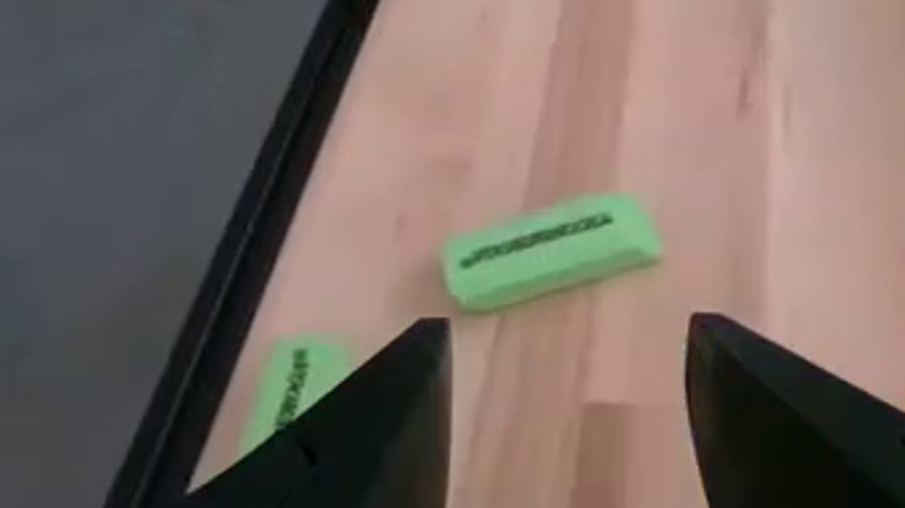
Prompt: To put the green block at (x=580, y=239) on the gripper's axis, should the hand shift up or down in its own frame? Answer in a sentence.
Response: The gripper should go down.

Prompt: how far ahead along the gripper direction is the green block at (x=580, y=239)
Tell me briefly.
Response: 11.9 centimetres or so.

